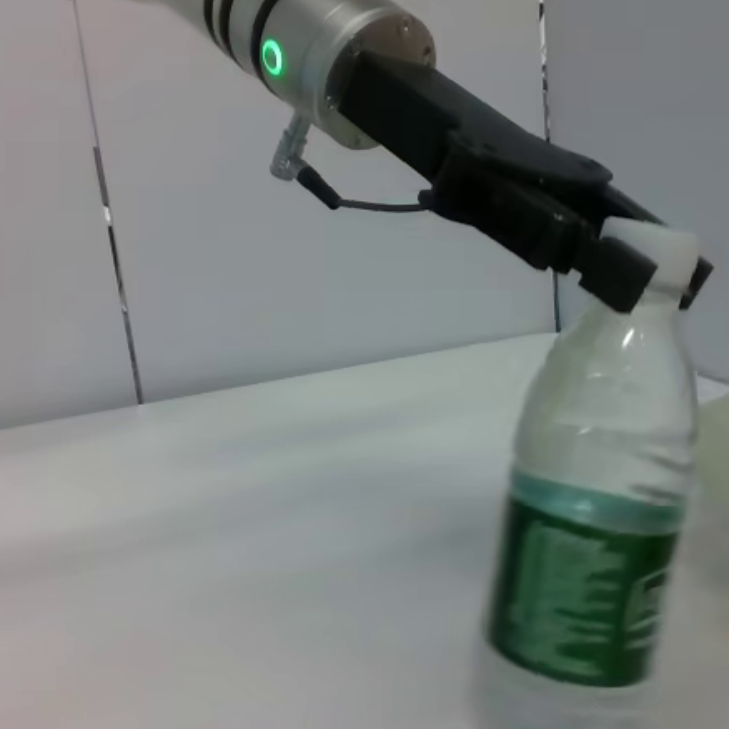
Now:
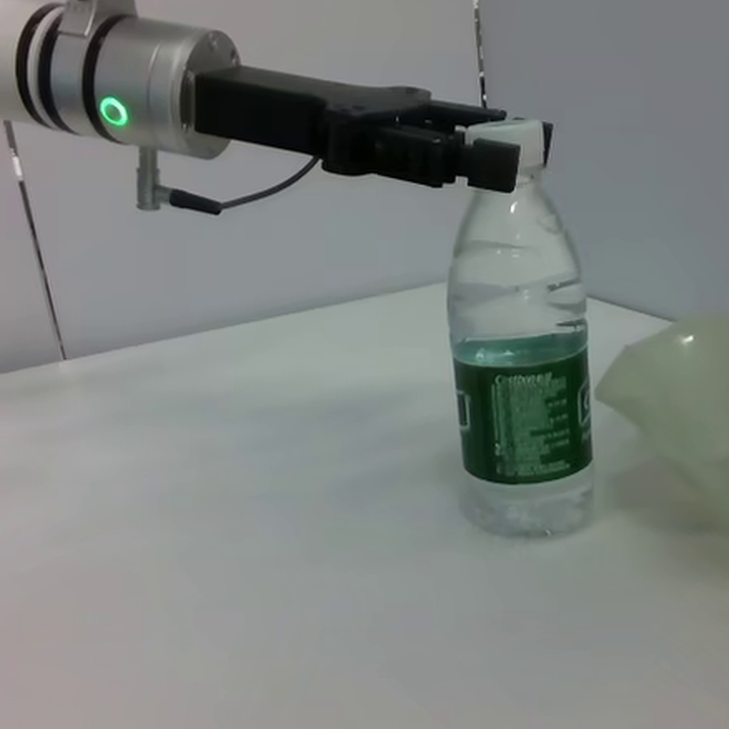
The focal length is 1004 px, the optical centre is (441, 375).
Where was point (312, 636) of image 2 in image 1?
[390, 676]
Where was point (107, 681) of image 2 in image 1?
[200, 710]
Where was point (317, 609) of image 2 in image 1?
[394, 651]
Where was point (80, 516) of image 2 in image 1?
[167, 553]
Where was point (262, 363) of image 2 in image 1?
[332, 412]
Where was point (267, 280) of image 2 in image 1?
[336, 332]
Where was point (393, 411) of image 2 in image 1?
[460, 464]
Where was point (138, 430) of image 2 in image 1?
[217, 473]
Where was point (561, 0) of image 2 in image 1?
[630, 75]
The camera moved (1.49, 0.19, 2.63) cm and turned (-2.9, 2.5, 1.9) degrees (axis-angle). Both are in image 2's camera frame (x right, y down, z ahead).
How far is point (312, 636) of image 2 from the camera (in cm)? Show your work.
Match in image 1: (390, 676)
Lens distortion: small
With the camera's turn undone = (390, 676) rotated by (2.9, -2.5, -1.9) degrees = (356, 624)
Shift in x = 356 - 312 = 44 px
Pixels from centre = 356 - 441 = -85 px
Depth = (focal length × move right - pixels from centre × move ahead) / shift = (1004 × 1.49 - (-85) × 2.63) / 44 = (1495.96 - (-223.55)) / 44 = 1719.51 / 44 = 39.1 cm
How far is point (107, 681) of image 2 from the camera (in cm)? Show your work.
Match in image 1: (200, 710)
Lens distortion: small
With the camera's turn undone = (200, 710) rotated by (2.9, -2.5, -1.9) degrees = (168, 666)
Shift in x = 168 - 107 = 61 px
Pixels from centre = 168 - 441 = -273 px
Depth = (focal length × move right - pixels from centre × move ahead) / shift = (1004 × 1.49 - (-273) × 2.63) / 61 = (1495.96 - (-717.99)) / 61 = 2213.95 / 61 = 36.3 cm
